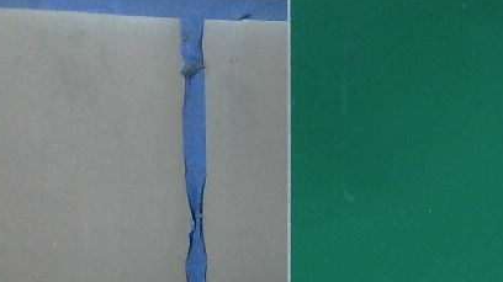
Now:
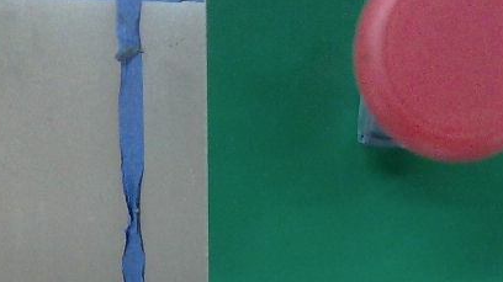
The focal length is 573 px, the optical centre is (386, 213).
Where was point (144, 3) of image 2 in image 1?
[206, 21]
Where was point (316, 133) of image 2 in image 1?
[389, 146]
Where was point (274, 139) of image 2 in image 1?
[351, 152]
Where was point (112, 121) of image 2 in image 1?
[176, 132]
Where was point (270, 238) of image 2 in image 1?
[347, 242]
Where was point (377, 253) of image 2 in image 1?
[443, 254]
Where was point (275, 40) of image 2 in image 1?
[353, 62]
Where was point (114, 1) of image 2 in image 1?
[178, 20]
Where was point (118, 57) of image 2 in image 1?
[183, 72]
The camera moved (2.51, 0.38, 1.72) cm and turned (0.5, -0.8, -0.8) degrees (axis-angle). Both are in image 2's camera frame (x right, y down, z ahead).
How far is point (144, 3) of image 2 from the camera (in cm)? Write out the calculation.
In image 1: (206, 21)
Lens distortion: small
With the camera's turn undone = (206, 21) rotated by (-0.5, 0.8, 0.8) degrees = (218, 25)
Shift in x = 218 - 144 = 74 px
Pixels from centre = 218 - 386 = -168 px
Depth = (focal length × move right - pixels from centre × move ahead) / shift = (573 × 2.51 - (-168) × 1.72) / 74 = (1438.23 - (-288.96)) / 74 = 1727.19 / 74 = 23.3 cm
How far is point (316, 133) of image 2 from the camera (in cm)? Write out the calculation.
In image 1: (389, 146)
Lens distortion: small
With the camera's turn undone = (389, 146) rotated by (-0.5, 0.8, 0.8) degrees = (398, 151)
Shift in x = 398 - 316 = 82 px
Pixels from centre = 398 - 386 = 12 px
Depth = (focal length × move right - pixels from centre × move ahead) / shift = (573 × 2.51 - 12 × 1.72) / 82 = (1438.23 - 20.64) / 82 = 1417.59 / 82 = 17.3 cm
